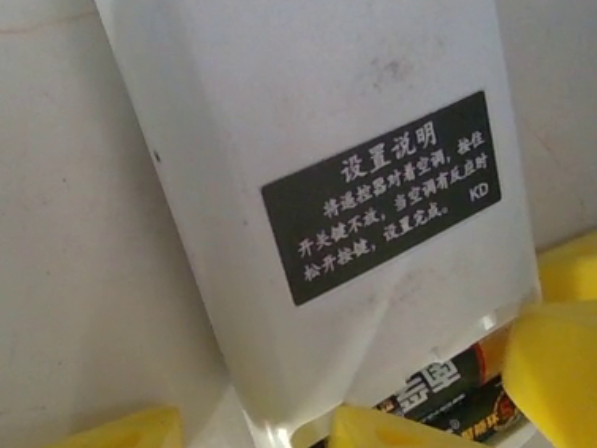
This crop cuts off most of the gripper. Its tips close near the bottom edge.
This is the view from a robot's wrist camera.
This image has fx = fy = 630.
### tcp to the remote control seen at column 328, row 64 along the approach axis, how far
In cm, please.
0.8 cm

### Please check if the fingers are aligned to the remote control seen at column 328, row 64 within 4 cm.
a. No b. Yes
a

